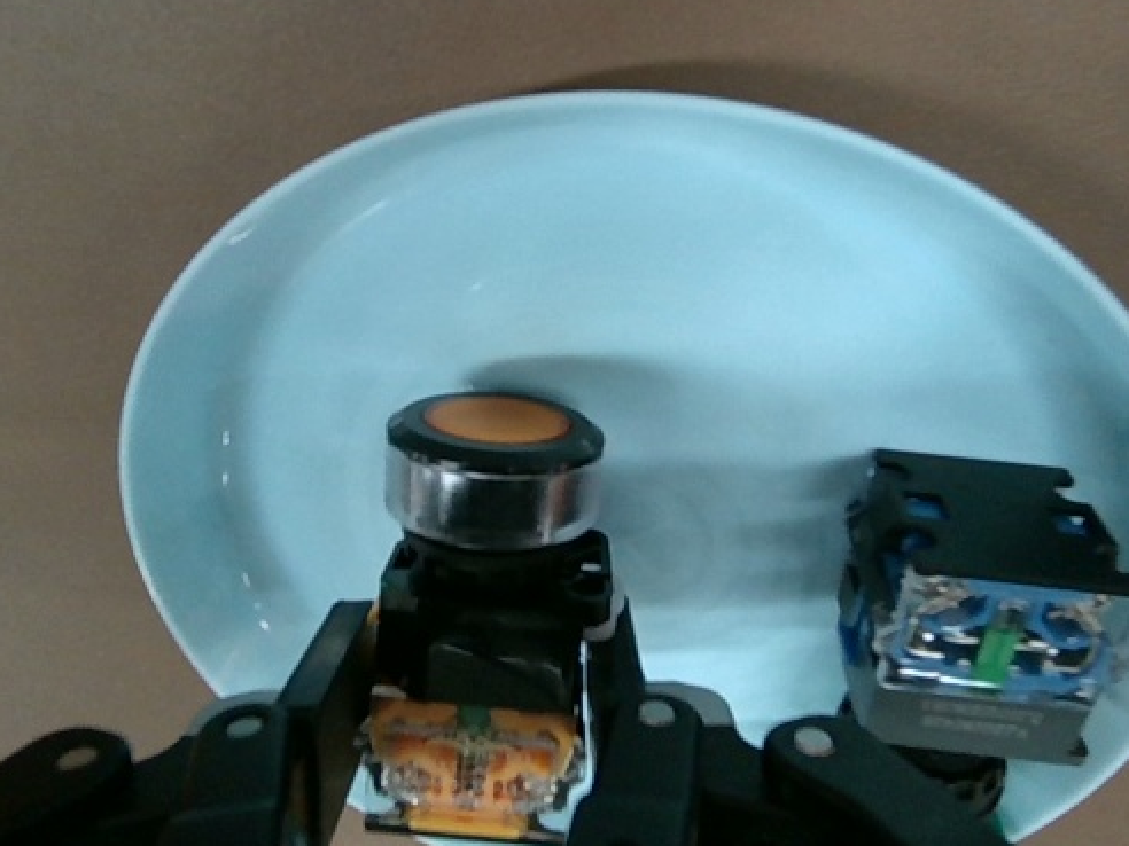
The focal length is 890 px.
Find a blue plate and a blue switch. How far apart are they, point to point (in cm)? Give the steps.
Blue plate: at (758, 278), depth ≈ 14.1 cm
Blue switch: at (987, 608), depth ≈ 13.2 cm
Difference in the image plane ≈ 5.9 cm
Depth difference = 14.1 − 13.2 = 0.9 cm
Distance = √(difference in the image plane² + depth difference²) = √(5.9² + 0.9²) = 6.0 cm
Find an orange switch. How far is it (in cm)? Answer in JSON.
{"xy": [489, 507], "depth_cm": 13.4}
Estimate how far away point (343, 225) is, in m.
0.147
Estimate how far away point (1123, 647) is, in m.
0.132
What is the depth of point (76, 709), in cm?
23.8
